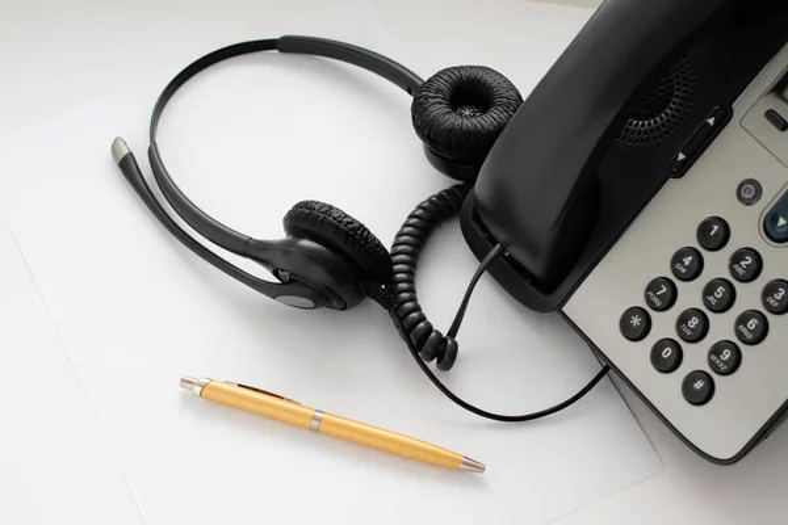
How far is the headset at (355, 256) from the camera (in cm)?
59.8
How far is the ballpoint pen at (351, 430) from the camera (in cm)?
54.2
